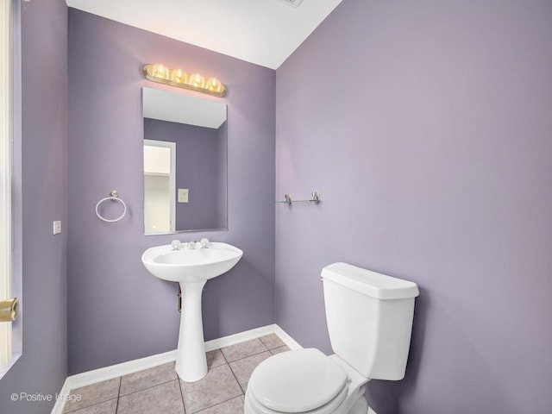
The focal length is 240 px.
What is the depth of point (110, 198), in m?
1.651
